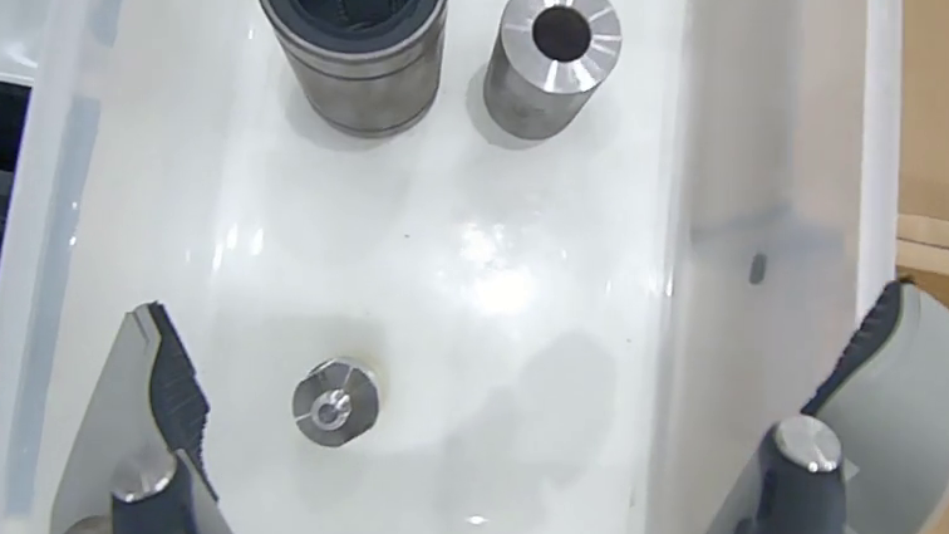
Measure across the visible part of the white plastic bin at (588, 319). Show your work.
Actual span: about 19.4 cm
Opposite edges: (23, 163), (894, 209)
Apparent span = sqrt((894 - 23)^2 + (209 - 163)^2) = 872 px
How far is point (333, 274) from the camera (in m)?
0.222
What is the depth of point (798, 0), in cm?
17.9
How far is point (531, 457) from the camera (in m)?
0.227
